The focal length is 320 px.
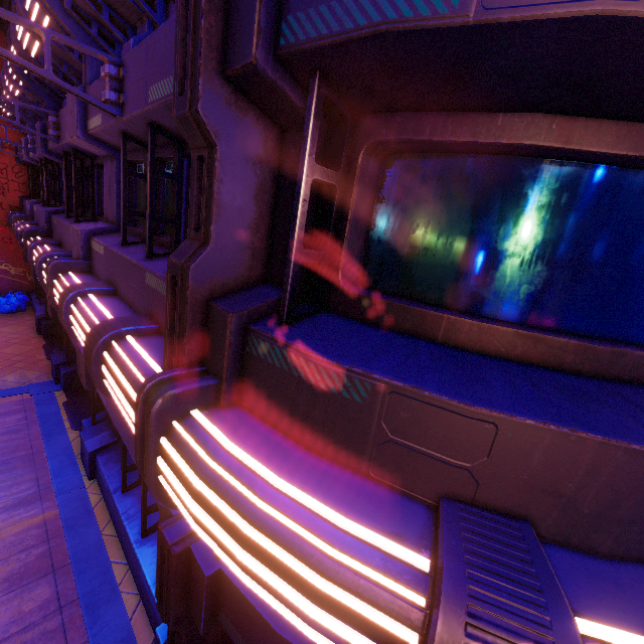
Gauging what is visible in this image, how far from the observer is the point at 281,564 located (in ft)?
5.22

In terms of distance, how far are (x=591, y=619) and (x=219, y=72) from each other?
3.46 meters

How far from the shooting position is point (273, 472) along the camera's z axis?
6.22 feet

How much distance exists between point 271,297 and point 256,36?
1570 mm

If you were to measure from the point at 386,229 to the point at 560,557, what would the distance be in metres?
2.21

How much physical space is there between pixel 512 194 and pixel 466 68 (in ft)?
2.61

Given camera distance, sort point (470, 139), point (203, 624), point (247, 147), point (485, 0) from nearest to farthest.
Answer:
point (485, 0) → point (470, 139) → point (247, 147) → point (203, 624)

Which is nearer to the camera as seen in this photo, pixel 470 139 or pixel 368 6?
pixel 368 6

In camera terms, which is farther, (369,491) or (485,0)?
(369,491)

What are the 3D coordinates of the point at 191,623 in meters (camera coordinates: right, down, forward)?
(-1.41, 3.26, 3.49)

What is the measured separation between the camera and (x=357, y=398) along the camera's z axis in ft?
6.27

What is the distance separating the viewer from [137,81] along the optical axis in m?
3.56

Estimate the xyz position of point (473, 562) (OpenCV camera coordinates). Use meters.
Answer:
(0.67, 1.07, 1.43)

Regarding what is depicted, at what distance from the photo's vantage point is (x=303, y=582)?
1.53 meters

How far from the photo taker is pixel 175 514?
11.2 ft

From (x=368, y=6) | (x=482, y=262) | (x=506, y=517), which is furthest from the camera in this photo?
(x=482, y=262)

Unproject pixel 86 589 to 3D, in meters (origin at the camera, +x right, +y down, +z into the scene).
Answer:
(-3.80, 4.31, 5.19)

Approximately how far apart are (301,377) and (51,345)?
15326 millimetres

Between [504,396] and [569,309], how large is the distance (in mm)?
873

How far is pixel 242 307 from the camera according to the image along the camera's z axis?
2.33 m

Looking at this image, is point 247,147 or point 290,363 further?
point 247,147

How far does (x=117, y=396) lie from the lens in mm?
3074

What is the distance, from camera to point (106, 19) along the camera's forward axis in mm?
4434
